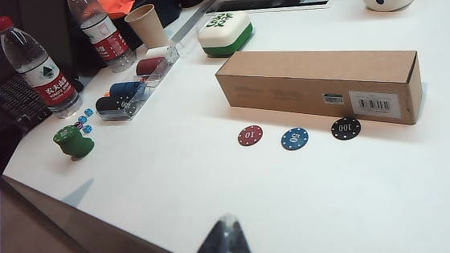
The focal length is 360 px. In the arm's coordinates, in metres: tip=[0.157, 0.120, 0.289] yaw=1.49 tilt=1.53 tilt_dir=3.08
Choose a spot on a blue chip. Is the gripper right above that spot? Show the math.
Blue chip: at (296, 139)
Going straight down, the gripper lands: below the image
Offset right in the image ≈ -0.042 m
Offset up in the image ≈ 0.312 m
Image right, in the arm's axes = (cos(yaw), sin(yaw)) = (cos(1.49), sin(1.49)) = (0.081, 0.997)
Image up, in the arm's axes = (-sin(yaw), cos(yaw)) = (-0.997, 0.081)
Move = offset right × image right + offset up × image up = -0.042 × (0.081, 0.997) + 0.312 × (-0.997, 0.081) = (-0.314, -0.017) m
Goal = tip + move = (0.157, 0.120) + (-0.314, -0.017) = (-0.157, 0.103) m
Length of the move = √((-0.314)² + (-0.017)²) = 0.314 m
Lined up (within 0.02 m)? 0.314 ≥ 0.02, so no
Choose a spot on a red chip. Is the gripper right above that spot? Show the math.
Red chip: at (250, 135)
Going straight down, the gripper lands: below the image
Offset right in the image ≈ -0.111 m
Offset up in the image ≈ 0.342 m
Image right, in the arm's axes = (cos(yaw), sin(yaw)) = (cos(1.49), sin(1.49)) = (0.081, 0.997)
Image up, in the arm's axes = (-sin(yaw), cos(yaw)) = (-0.997, 0.081)
Move = offset right × image right + offset up × image up = -0.111 × (0.081, 0.997) + 0.342 × (-0.997, 0.081) = (-0.350, -0.083) m
Goal = tip + move = (0.157, 0.120) + (-0.350, -0.083) = (-0.193, 0.037) m
Length of the move = √((-0.350)² + (-0.083)²) = 0.360 m
Lined up (within 0.02 m)? 0.360 ≥ 0.02, so no
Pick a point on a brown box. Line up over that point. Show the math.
Brown box: at (321, 85)
Going straight down, the gripper lands: below the image
Offset right in the image ≈ 0.012 m
Offset up in the image ≈ 0.339 m
Image right, in the arm's axes = (cos(yaw), sin(yaw)) = (cos(1.49), sin(1.49)) = (0.081, 0.997)
Image up, in the arm's axes = (-sin(yaw), cos(yaw)) = (-0.997, 0.081)
Move = offset right × image right + offset up × image up = 0.012 × (0.081, 0.997) + 0.339 × (-0.997, 0.081) = (-0.337, 0.039) m
Goal = tip + move = (0.157, 0.120) + (-0.337, 0.039) = (-0.180, 0.159) m
Length of the move = √((-0.337)² + 0.039²) = 0.339 m
Lined up before the move (within 0.02 m)? 0.339 ≥ 0.02, so no
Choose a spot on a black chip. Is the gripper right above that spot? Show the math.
Black chip: at (345, 128)
Going straight down, the gripper lands: below the image
Offset right in the image ≈ 0.025 m
Offset up in the image ≈ 0.308 m
Image right, in the arm's axes = (cos(yaw), sin(yaw)) = (cos(1.49), sin(1.49)) = (0.081, 0.997)
Image up, in the arm's axes = (-sin(yaw), cos(yaw)) = (-0.997, 0.081)
Move = offset right × image right + offset up × image up = 0.025 × (0.081, 0.997) + 0.308 × (-0.997, 0.081) = (-0.305, 0.050) m
Goal = tip + move = (0.157, 0.120) + (-0.305, 0.050) = (-0.148, 0.170) m
Length of the move = √((-0.305)² + 0.050²) = 0.309 m
Lined up (within 0.02 m)? 0.309 ≥ 0.02, so no
